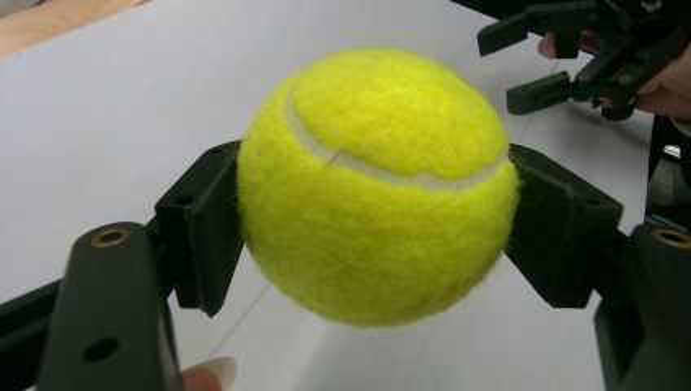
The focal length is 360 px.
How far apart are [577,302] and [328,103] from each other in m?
0.07

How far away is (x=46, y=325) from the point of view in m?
0.07

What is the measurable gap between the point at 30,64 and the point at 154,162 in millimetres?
157

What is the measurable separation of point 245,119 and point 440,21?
295mm

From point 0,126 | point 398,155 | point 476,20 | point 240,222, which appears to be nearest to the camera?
point 398,155

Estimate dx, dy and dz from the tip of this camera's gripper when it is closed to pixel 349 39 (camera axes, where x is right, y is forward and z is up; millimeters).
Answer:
(0, 272, 163)

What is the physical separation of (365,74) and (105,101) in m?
0.28

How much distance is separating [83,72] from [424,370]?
13.49 inches

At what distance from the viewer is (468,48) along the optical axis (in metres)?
0.41

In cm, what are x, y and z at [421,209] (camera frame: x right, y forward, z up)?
(1.5, 7.0, -0.3)

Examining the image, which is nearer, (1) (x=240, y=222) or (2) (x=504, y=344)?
(1) (x=240, y=222)

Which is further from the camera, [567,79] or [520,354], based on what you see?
[567,79]

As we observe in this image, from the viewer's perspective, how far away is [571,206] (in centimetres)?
7.7

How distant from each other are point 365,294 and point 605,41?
1.011 ft

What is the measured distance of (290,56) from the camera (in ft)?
1.14

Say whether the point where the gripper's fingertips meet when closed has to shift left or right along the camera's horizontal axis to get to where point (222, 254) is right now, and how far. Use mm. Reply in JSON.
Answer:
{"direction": "left", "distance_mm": 35}

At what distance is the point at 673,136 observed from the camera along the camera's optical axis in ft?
1.14

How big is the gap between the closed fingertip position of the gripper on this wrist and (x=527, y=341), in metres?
0.17

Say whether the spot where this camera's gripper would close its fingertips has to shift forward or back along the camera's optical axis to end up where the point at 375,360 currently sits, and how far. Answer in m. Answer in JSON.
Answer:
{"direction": "forward", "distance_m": 0.083}

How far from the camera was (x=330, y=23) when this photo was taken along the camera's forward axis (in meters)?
0.39

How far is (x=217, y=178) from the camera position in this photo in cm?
8.5

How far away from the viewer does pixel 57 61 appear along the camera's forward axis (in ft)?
0.97

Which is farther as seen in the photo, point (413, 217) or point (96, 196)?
point (96, 196)

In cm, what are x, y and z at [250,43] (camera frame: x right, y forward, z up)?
(-9.4, 34.8, 15.1)

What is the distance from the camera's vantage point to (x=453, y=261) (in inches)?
2.91

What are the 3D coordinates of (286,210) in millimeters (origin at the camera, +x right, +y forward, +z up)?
(-13, 75, -3)

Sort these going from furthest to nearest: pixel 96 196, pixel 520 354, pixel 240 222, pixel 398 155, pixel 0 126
pixel 0 126 → pixel 96 196 → pixel 520 354 → pixel 240 222 → pixel 398 155
